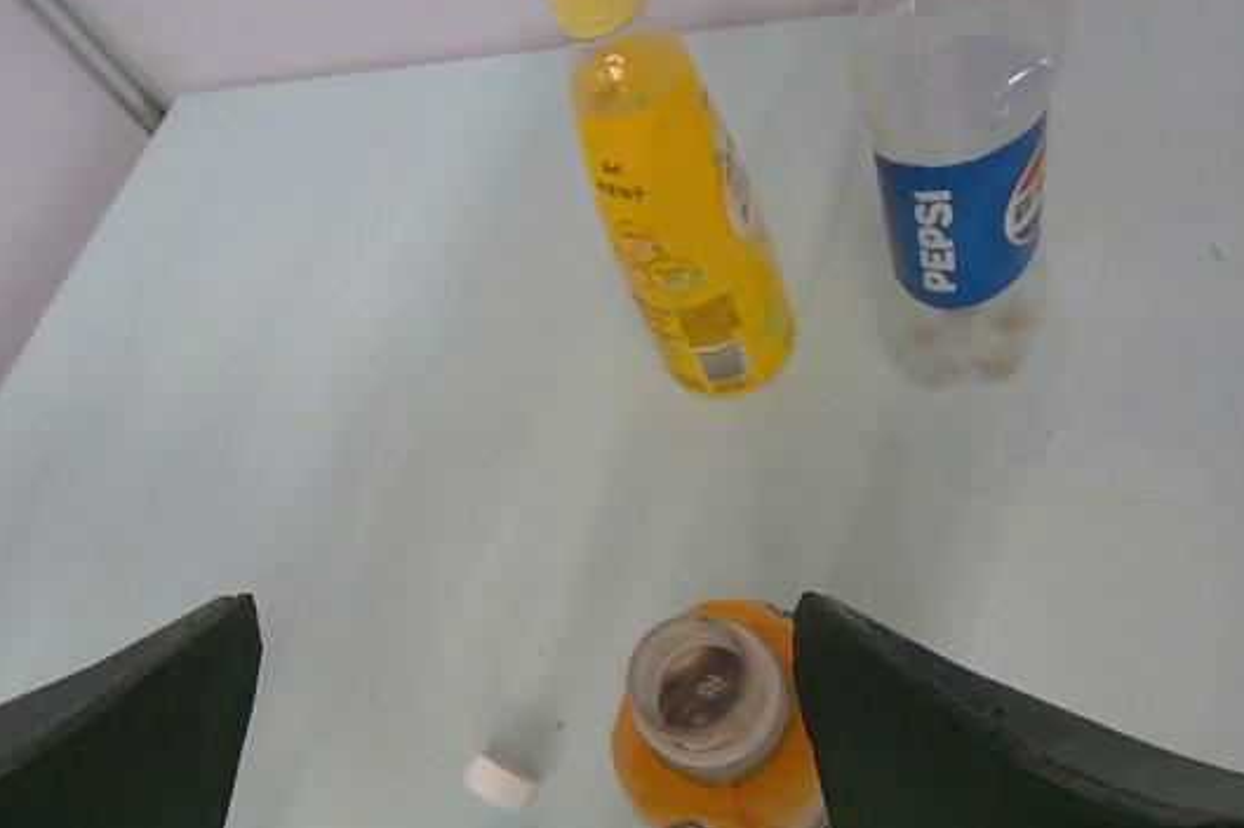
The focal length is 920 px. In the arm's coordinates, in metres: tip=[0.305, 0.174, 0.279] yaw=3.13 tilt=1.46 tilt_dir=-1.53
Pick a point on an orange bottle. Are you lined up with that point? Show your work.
Orange bottle: at (716, 770)
Going straight down, the gripper lands at: (649, 734)
Offset right in the picture ~ 0.012 m
Offset up in the picture ~ -0.008 m
Picture right, in the arm's axes = (cos(yaw), sin(yaw)) = (cos(3.13), sin(3.13)) = (-1.000, 0.012)
Picture up, in the arm's axes = (-sin(yaw), cos(yaw)) = (-0.012, -1.000)
Move = offset right * picture right + offset up * picture up = 0.012 * (-1.000, 0.012) + (-0.008) * (-0.012, -1.000) = (-0.012, 0.008) m
New position = tip + move = (0.305, 0.174) + (-0.012, 0.008) = (0.293, 0.182) m
Length of the move = sqrt((-0.012)**2 + 0.008**2) = 0.014 m
Lined up (within 0.02 m)? 0.014 < 0.02, so yes
